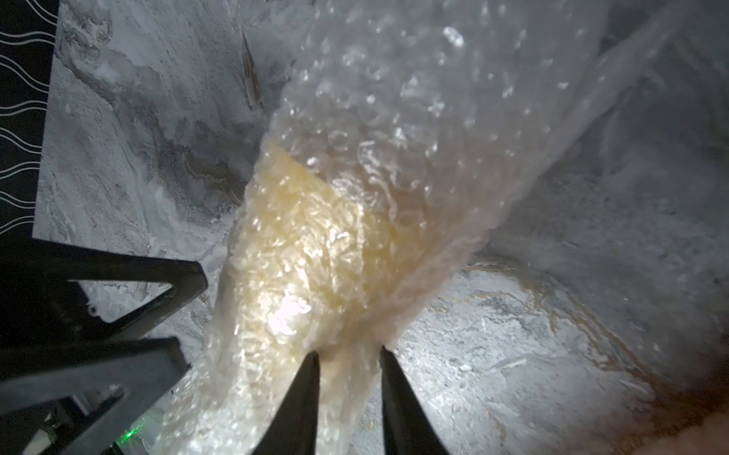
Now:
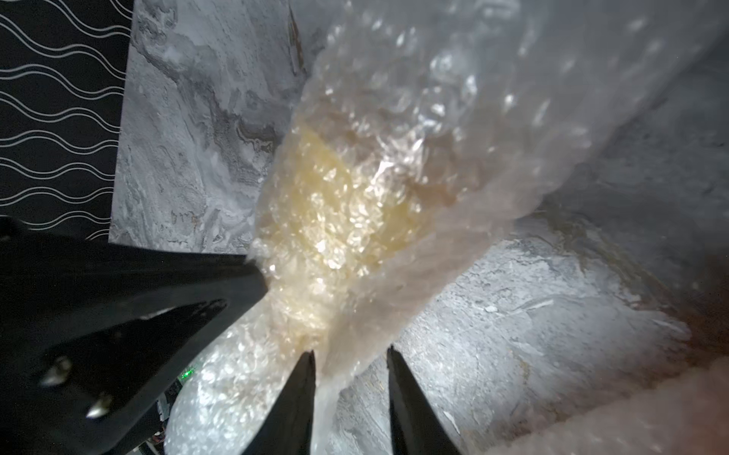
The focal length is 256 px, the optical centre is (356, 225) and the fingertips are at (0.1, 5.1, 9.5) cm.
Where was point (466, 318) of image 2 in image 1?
[440, 377]
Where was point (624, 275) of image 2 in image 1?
[592, 336]
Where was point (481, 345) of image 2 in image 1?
[457, 405]
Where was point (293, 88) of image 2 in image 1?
[249, 122]
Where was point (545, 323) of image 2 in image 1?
[519, 383]
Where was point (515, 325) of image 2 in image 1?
[489, 384]
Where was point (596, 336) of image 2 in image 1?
[568, 396]
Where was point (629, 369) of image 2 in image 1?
[600, 430]
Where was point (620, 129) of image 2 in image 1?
[582, 191]
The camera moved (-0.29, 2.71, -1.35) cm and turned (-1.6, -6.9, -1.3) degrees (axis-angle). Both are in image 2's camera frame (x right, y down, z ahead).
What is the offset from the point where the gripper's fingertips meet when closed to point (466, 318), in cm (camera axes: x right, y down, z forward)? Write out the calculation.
Same point in image 1: (440, 377)
Lens distortion: small
Corrected for the turn = (440, 377) rotated by (1.6, 6.9, 1.3) degrees = (470, 377)
Parallax in y = 377 − 318 = 59 px
Pixels from centre = 377 − 225 = 152 px
Depth = (focal length × move down − pixels from centre × move ahead) ÷ parallax = (256 × 2.71 − 152 × (-1.35)) ÷ 59 = (693.76 − (-205.2)) ÷ 59 = 898.96 ÷ 59 = 15.2 cm
Right of the camera ≈ 6.5 cm
Down from the camera ≈ 5.2 cm
From the fingertips = (right, down, depth) − fingertips = (6.5, 5.2, 15.2) − (0.1, 5.1, 9.5) = (6.4, 0.1, 5.7) cm
Between the fingers? no
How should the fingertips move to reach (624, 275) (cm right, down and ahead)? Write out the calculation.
Same point in image 1: (592, 336)
Lens distortion: small
Corrected for the turn = (592, 336) rotated by (1.6, 6.9, 1.3) degrees = (650, 348)
Parallax in y = 348 − 275 = 73 px
Pixels from centre = 348 − 225 = 123 px
Depth = (focal length × move down − pixels from centre × move ahead) ÷ parallax = (256 × 2.71 − 123 × (-1.35)) ÷ 73 = (693.76 − (-166.05)) ÷ 73 = 859.81 ÷ 73 = 11.8 cm
Right of the camera = (x − centre x) × depth ÷ focal length = (624 − 356) × 11.8 ÷ 256 = 12.4 cm
Down from the camera = (y − centre y) × depth ÷ focal length = (275 − 225) × 11.8 ÷ 256 = 2.3 cm
From the fingertips = (right, down, depth) − fingertips = (12.4, 2.3, 11.8) − (0.1, 5.1, 9.5) = (12.3, -2.8, 2.3) cm
Between the fingers? no
